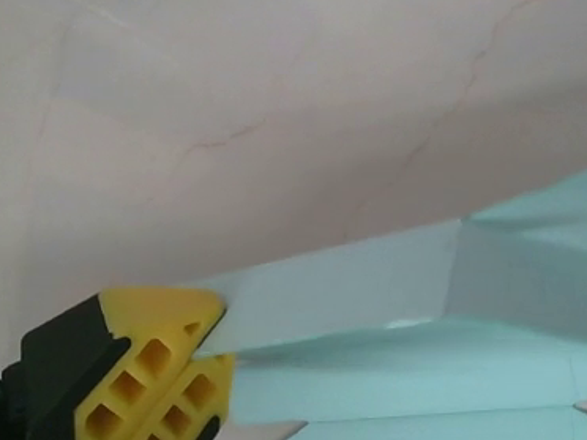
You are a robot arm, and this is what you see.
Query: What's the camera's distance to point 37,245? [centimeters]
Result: 56.8 cm.
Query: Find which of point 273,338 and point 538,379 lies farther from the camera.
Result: Point 538,379.
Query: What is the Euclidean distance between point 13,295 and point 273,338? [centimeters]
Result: 45.9 cm.
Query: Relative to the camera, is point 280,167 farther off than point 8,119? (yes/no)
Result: No.
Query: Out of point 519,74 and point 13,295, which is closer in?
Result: Point 519,74.
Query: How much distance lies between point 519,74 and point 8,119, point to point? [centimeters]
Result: 52.6 cm.
